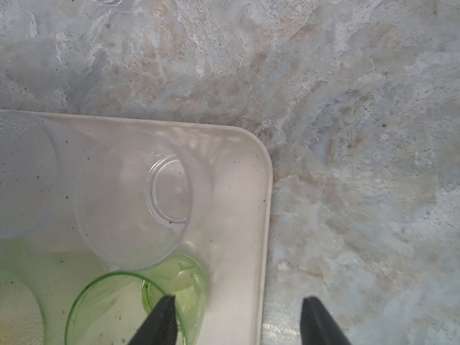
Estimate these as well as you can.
**Give the distance from the end effector fingertips to the tray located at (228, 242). Measure in inches. Round it.**
6

